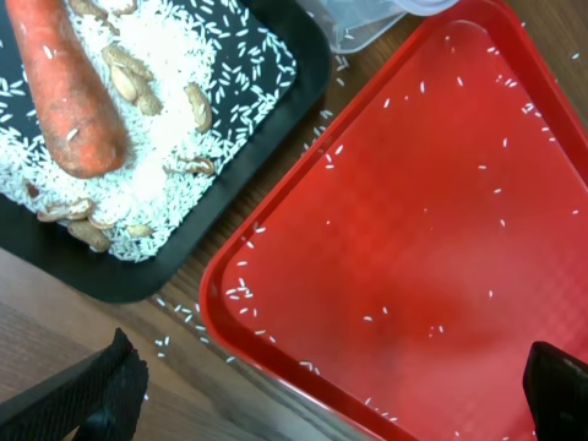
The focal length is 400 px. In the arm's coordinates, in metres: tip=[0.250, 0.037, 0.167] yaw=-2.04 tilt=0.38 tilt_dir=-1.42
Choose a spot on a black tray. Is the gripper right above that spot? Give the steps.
Black tray: pixel (126, 288)
Going straight down, the gripper lands at: (249, 214)
Error right in the image ≈ -0.072 m
Error up in the image ≈ -0.035 m
Image right, in the arm's axes = (cos(yaw), sin(yaw)) = (cos(-2.04), sin(-2.04)) = (-0.452, -0.892)
Image up, in the arm's axes = (-sin(yaw), cos(yaw)) = (0.892, -0.452)
Move = error right × image right + error up × image up = -0.072 × (-0.452, -0.892) + (-0.035) × (0.892, -0.452) = (0.001, 0.080) m
Target = tip + move = (0.250, 0.037) + (0.001, 0.080) = (0.251, 0.117) m
Distance to move = √(0.001² + 0.080²) = 0.080 m
Lined up (within 0.02 m)? 0.080 ≥ 0.02, so no
